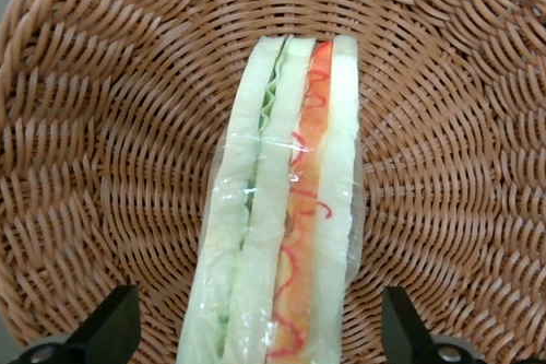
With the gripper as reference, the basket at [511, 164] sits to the right.
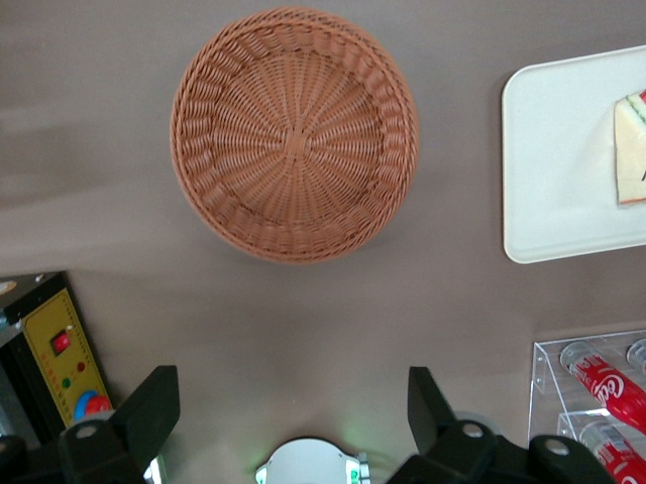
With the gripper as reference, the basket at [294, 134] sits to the left.
